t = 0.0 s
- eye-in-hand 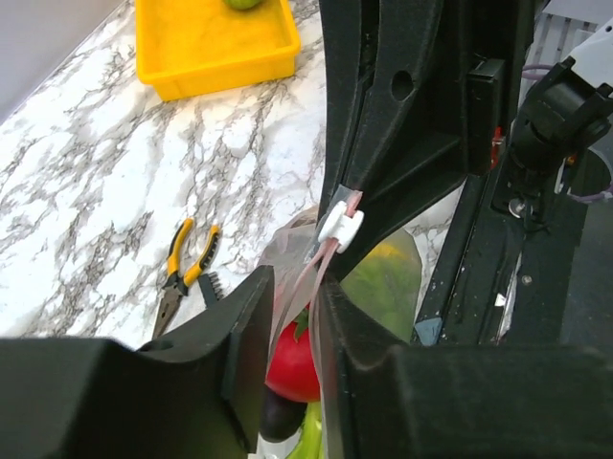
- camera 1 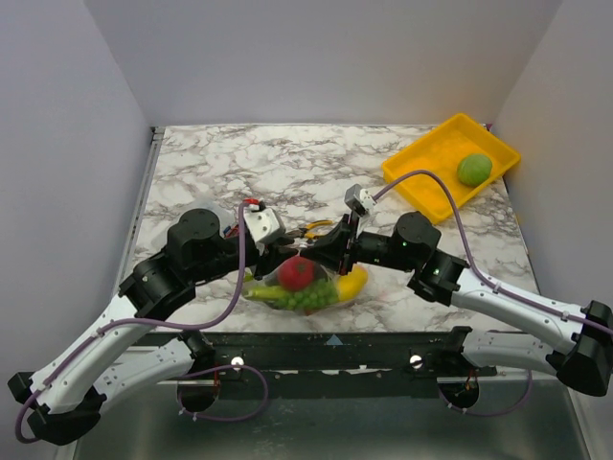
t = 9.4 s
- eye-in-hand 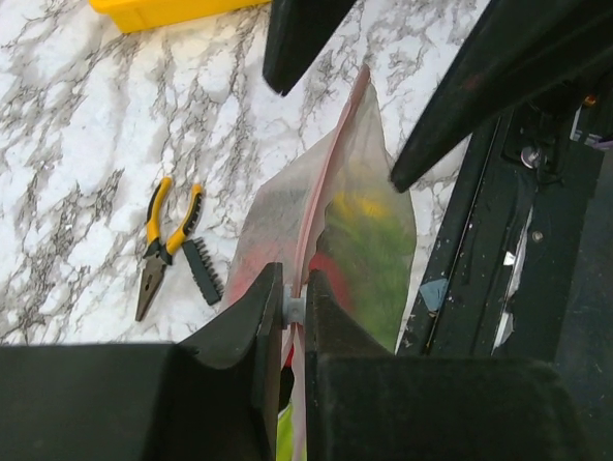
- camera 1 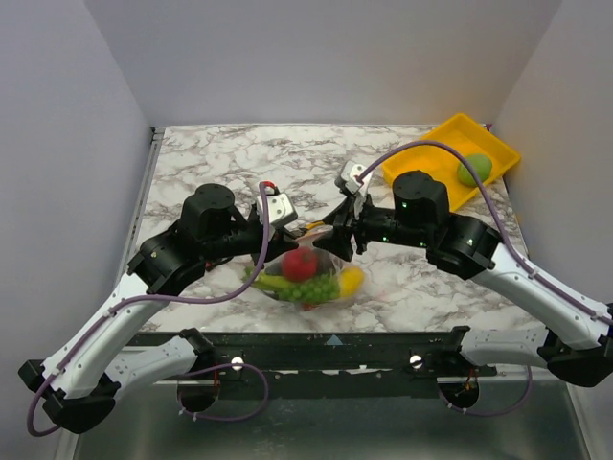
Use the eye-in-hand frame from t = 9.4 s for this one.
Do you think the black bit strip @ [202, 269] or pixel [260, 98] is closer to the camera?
the black bit strip @ [202, 269]

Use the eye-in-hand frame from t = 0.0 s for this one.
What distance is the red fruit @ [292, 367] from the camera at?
0.228 m

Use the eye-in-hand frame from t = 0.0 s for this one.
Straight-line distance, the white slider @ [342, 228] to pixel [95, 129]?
0.589 m

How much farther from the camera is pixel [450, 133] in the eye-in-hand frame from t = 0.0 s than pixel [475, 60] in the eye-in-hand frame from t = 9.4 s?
0.065 m

